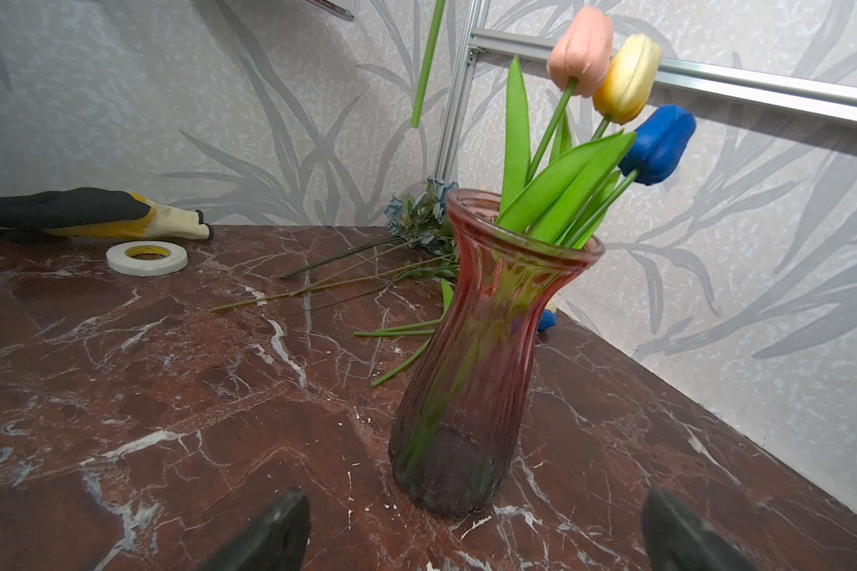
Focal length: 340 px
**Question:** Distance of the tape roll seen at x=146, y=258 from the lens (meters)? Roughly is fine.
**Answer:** About 0.43 m.

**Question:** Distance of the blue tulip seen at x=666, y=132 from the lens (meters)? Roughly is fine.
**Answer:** About 0.20 m.

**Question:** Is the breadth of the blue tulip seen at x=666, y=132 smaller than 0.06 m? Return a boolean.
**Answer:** True

